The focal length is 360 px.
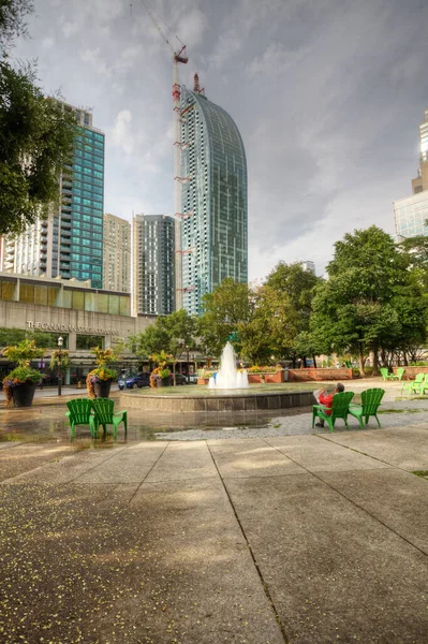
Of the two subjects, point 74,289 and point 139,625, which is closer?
point 139,625

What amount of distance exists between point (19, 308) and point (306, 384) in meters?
43.3

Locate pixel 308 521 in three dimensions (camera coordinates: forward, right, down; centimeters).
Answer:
(370, 96, 202)

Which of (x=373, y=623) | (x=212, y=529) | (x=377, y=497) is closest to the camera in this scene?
(x=373, y=623)

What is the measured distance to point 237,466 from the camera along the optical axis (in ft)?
19.1

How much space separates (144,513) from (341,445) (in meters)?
4.59

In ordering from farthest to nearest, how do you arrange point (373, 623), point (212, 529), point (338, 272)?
point (338, 272) > point (212, 529) > point (373, 623)

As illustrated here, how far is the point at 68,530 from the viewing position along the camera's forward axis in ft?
11.8

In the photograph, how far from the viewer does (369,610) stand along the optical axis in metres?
2.34

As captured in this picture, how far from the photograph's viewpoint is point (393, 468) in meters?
5.52

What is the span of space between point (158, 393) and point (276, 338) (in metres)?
25.3

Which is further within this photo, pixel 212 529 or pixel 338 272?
pixel 338 272

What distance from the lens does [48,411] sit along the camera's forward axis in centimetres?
1559

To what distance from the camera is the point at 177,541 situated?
3.32m

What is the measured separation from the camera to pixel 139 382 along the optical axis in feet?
132

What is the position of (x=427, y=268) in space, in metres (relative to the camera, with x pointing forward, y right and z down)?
(46.41, 27.15, -6.75)

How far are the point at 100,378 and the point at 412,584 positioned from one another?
703 inches

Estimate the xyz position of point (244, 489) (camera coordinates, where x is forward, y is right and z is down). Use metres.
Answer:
(4.68, 0.39, 2.15)

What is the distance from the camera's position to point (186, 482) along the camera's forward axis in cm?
511

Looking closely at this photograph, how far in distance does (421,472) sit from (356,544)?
8.87ft

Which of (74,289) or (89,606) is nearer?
(89,606)

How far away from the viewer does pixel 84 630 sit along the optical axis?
7.18 feet

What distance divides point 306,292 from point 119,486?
48.2m
